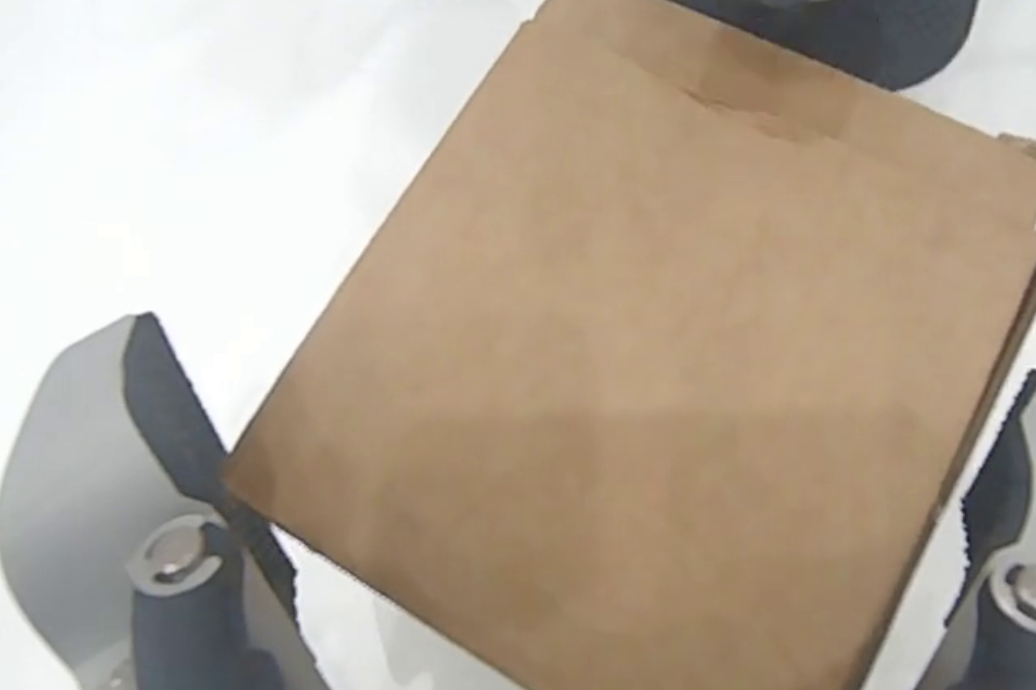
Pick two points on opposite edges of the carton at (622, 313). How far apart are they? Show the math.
Actual span: about 8.0 cm
Edges: (412, 182), (940, 513)
Apparent span = sqrt((940 - 412)^2 + (513 - 182)^2) = 623 px
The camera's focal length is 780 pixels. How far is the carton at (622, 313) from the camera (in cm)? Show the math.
Depth = focal length * actual span / apparent span = 780 * 8.0 / 623 = 10.0 cm
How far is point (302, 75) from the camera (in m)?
0.22
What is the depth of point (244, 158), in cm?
21.3
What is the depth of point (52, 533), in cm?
7.6
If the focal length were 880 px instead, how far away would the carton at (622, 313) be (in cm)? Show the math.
Depth = focal length * actual span / apparent span = 880 * 8.0 / 623 = 11.3 cm
